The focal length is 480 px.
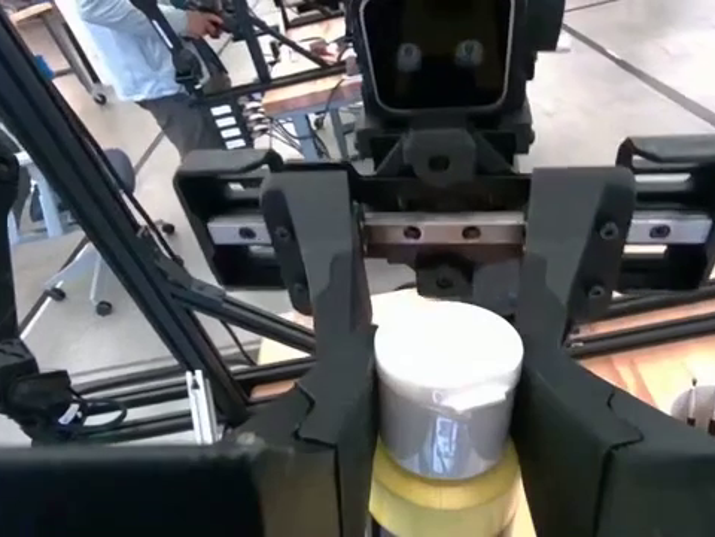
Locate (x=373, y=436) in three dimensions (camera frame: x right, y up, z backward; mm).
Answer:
(3, -31, -89)

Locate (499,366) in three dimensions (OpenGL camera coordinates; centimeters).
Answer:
(2.4, -1.6, -8.0)

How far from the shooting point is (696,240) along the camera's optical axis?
0.15m

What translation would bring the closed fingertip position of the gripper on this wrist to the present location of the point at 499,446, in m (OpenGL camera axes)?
(0.005, -0.014, 0.024)

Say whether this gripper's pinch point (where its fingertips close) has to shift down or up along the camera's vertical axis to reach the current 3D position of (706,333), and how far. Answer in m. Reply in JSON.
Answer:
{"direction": "down", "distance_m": 0.062}

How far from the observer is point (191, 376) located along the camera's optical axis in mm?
582

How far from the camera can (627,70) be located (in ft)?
10.31

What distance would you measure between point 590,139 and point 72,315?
284.2 cm

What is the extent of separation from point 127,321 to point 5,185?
1.84 meters

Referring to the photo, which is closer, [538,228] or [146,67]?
[538,228]

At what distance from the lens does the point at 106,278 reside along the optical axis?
2.64m

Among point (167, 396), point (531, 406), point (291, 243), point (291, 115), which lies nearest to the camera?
point (531, 406)

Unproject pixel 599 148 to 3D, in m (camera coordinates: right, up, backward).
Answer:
(1.303, 0.646, -2.487)

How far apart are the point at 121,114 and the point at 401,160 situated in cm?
527.5

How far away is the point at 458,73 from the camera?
15.6 cm

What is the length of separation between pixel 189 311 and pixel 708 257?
0.49 meters

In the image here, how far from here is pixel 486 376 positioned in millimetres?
78

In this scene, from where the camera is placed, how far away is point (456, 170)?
0.521ft

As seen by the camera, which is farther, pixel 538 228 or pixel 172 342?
pixel 172 342

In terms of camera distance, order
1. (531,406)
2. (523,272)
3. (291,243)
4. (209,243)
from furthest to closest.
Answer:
(209,243) > (291,243) > (523,272) > (531,406)

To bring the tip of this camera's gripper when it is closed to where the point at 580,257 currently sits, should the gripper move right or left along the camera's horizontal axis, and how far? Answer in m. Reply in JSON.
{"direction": "right", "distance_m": 0.040}

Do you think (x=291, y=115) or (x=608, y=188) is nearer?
(x=608, y=188)

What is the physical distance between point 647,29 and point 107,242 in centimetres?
445.2

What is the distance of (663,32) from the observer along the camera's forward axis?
3511 millimetres

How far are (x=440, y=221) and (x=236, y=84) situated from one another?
1.89m

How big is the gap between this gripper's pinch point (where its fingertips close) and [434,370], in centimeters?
3.0

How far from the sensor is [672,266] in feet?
0.54
